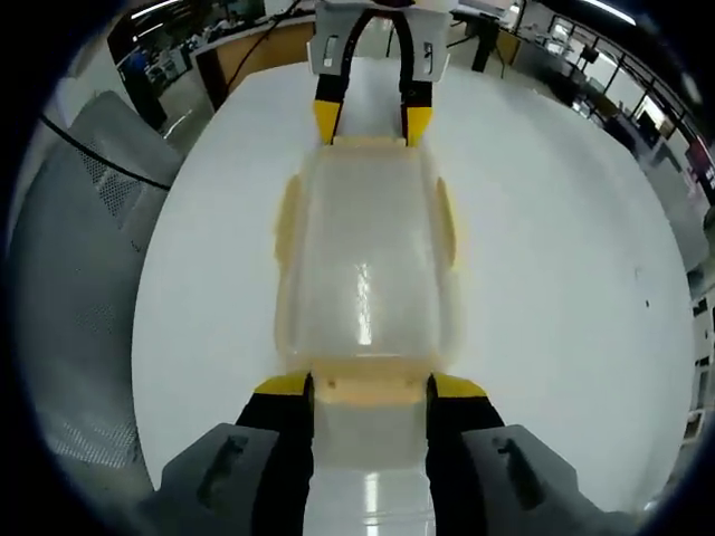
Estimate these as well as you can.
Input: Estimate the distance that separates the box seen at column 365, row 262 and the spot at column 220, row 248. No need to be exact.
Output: 11 cm
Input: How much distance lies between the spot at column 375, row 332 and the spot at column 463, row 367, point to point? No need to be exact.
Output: 6 cm
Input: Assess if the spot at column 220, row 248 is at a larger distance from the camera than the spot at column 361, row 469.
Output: yes
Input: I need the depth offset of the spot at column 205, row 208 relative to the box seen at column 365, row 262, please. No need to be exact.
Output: 3 cm
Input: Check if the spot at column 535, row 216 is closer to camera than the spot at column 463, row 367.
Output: no
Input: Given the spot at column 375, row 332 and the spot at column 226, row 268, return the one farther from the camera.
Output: the spot at column 226, row 268
